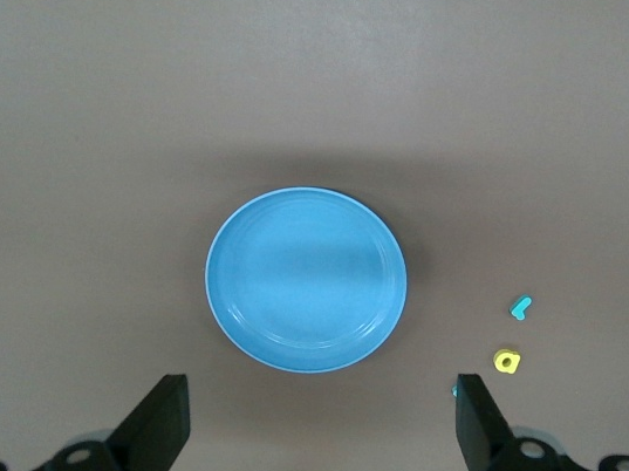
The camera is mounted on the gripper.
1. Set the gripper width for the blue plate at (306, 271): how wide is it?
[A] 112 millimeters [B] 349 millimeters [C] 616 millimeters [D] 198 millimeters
D
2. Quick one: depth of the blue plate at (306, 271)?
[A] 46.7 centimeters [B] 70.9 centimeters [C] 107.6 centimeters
A
